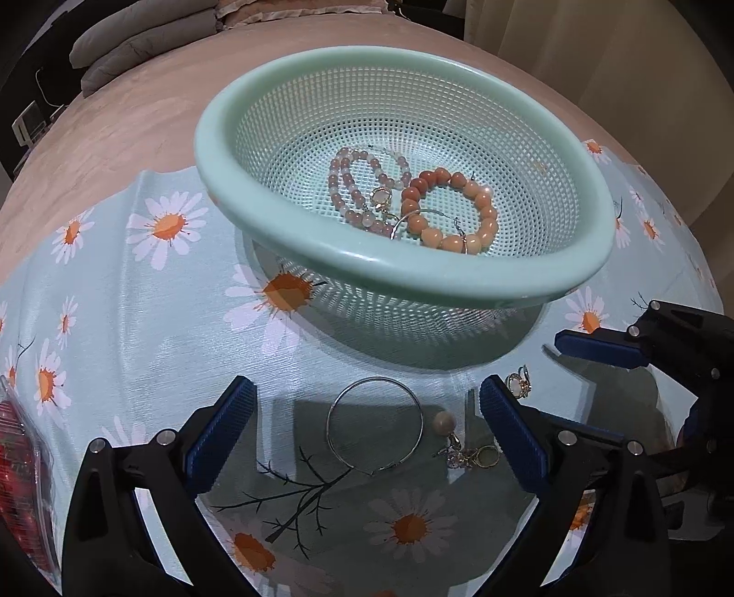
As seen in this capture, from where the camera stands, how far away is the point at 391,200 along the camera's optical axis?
16.8 cm

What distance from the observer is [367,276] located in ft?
0.207

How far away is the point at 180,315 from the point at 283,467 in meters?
0.089

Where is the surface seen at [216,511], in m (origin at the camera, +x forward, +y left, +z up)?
(0.088, 0.068, -0.097)

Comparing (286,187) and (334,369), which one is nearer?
(334,369)

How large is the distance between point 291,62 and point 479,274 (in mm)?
171

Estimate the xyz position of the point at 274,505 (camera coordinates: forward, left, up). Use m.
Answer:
(0.095, 0.040, -0.090)

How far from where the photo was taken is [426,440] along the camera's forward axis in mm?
115

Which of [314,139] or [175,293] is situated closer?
[175,293]

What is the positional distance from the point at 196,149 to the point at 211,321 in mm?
80

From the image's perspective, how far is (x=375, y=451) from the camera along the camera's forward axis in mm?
111

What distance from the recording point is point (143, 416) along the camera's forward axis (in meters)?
0.100

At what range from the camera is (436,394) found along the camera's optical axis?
12.5 cm

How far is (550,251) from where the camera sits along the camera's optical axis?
11.4cm

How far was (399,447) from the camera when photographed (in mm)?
113

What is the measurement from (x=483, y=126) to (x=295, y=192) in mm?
148

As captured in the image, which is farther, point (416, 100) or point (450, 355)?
point (416, 100)
